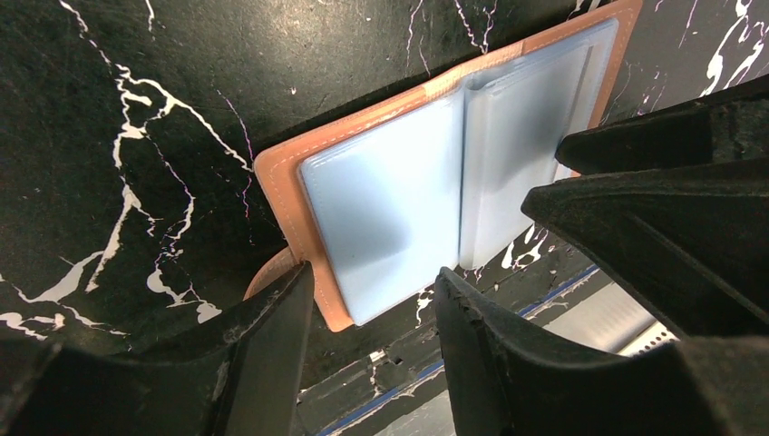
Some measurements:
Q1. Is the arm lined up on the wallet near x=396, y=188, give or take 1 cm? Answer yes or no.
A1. No

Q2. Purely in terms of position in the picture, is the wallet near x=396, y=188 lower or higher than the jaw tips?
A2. Higher

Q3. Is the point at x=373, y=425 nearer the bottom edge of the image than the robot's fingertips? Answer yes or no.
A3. Yes

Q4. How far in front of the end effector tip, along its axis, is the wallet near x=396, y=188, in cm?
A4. ~1.8 cm

